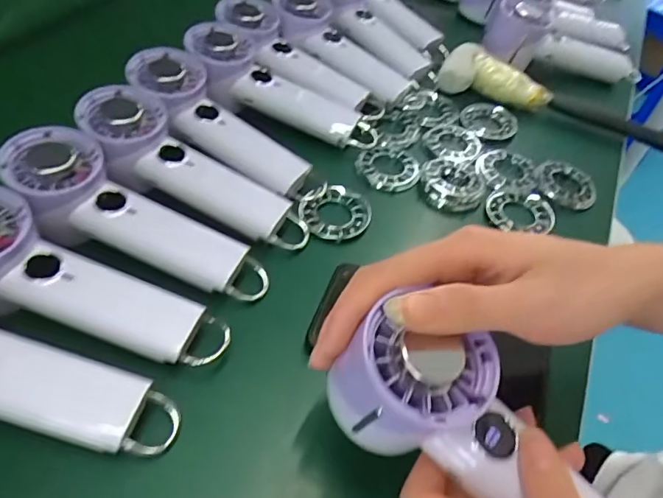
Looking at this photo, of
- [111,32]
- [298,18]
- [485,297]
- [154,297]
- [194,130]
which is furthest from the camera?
[111,32]

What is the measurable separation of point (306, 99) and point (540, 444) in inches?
14.11

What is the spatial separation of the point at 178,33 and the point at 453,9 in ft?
2.58

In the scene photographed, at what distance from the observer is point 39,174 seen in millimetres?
322

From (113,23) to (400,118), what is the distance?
3.590 ft

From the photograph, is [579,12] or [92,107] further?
[579,12]

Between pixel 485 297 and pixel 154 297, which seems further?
pixel 154 297

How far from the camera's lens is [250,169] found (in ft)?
1.36

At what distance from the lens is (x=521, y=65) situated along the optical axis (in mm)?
608

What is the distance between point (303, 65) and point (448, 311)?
14.70 inches

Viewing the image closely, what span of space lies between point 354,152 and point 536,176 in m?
0.17

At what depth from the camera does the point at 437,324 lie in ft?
0.65

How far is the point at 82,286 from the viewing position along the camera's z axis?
0.30 meters

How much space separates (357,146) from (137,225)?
216 mm

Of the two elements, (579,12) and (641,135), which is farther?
(579,12)

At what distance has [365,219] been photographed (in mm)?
416

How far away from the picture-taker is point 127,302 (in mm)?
310

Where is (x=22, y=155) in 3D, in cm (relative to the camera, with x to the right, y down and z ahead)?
(-21.0, -6.4, 33.5)

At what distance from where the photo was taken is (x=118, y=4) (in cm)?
122.1

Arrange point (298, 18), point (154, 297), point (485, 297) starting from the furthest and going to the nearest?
point (298, 18), point (154, 297), point (485, 297)

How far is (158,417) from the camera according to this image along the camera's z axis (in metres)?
0.28

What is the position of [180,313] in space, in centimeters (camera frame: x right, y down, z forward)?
(-9.6, 4.1, 31.3)

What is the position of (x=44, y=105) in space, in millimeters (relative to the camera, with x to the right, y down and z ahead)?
(-841, -420, 1441)
